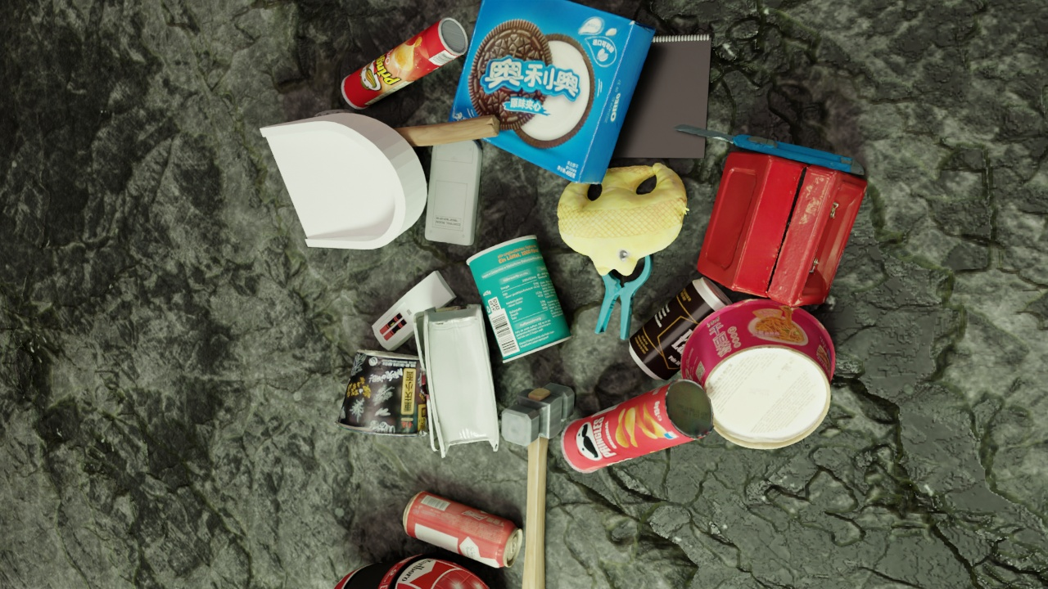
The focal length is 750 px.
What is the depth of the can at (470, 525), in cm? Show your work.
Opposite edges: (404, 508), (519, 550)
Actual size parallel to the image plane ≈ 17.6 cm
Size in the image = √((519 - 404)² + (550 - 508)²) = 122 px
Distance = focal length × actual size / size in the image = 750 × 17.6 / 122 = 108.2 cm
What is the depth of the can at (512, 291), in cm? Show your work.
Opposite edges: (497, 244), (537, 351)
Actual size parallel to the image plane ≈ 15.3 cm
Size in the image = √((537 - 497)² + (351 - 244)²) = 114 px
Distance = focal length × actual size / size in the image = 750 × 15.3 / 114 = 100.7 cm
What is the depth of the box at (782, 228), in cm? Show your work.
Opposite edges: (797, 161), (759, 296)
Actual size parallel to the image plane ≈ 16.1 cm
Size in the image = √((797 - 759)² + (296 - 161)²) = 140 px
Distance = focal length × actual size / size in the image = 750 × 16.1 / 140 = 86.3 cm
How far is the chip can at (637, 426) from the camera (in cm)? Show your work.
Opposite edges: (561, 451), (710, 402)
Actual size parallel to the image plane ≈ 18.9 cm
Size in the image = √((710 - 561)² + (451 - 402)²) = 157 px
Distance = focal length × actual size / size in the image = 750 × 18.9 / 157 = 90.3 cm
